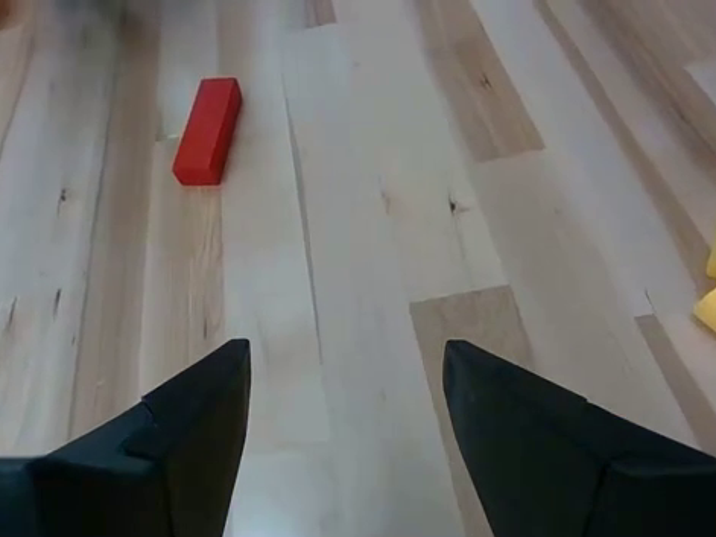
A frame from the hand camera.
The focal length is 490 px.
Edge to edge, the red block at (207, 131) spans 2.9 cm.
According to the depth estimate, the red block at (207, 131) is 28.7 cm from the camera.
